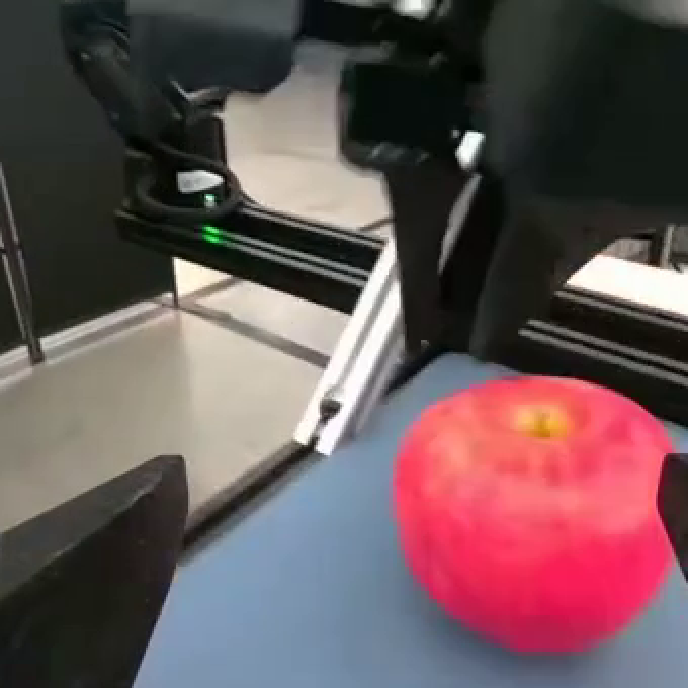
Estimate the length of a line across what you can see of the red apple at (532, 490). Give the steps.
True span ≈ 6.7 cm
Edges: (530, 377), (535, 650)
Span in pixels = sqrt((535 - 530)^2 + (650 - 377)^2) = 273 px
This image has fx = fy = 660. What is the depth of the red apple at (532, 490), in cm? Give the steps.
Distance from the camera = focal length * true span / span in pixels = 660 * 6.7 / 273 = 16.2 cm
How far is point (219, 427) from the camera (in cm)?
166.0
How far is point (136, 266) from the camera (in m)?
2.163
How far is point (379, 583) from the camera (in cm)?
19.4
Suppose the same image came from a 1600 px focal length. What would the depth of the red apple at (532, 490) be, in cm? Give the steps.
Distance from the camera = focal length * true span / span in pixels = 1600 * 6.7 / 273 = 39.3 cm
